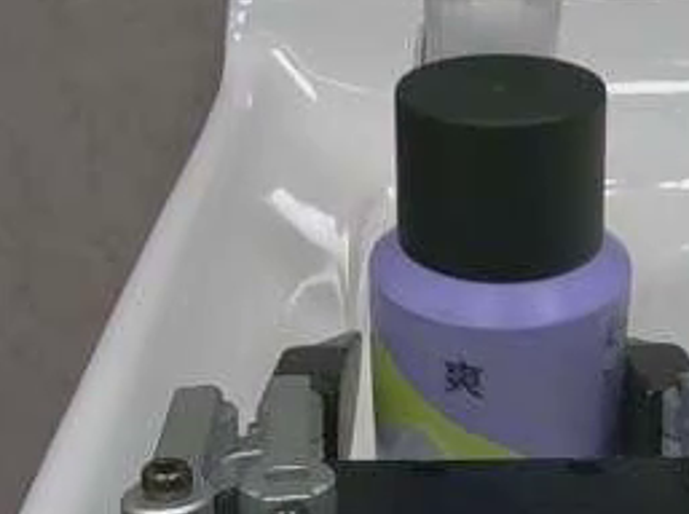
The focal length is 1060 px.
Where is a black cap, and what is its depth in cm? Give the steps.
Location: (497, 132)
Endpoints: (398, 167), (601, 167)
Size in pixels = 601 − 398 = 203 px
Real size ≈ 3.3 cm
Distance from the camera = focal length × real size ÷ size in pixels = 1060 × 3.3 ÷ 203 = 17.2 cm
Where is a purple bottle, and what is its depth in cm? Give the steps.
Location: (497, 279)
Endpoints: (371, 257), (628, 257)
Size in pixels = 628 − 371 = 257 px
Real size ≈ 4.4 cm
Distance from the camera = focal length × real size ÷ size in pixels = 1060 × 4.4 ÷ 257 = 18.1 cm
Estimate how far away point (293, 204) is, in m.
0.391
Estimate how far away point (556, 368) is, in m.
0.169
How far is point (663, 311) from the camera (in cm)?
36.7
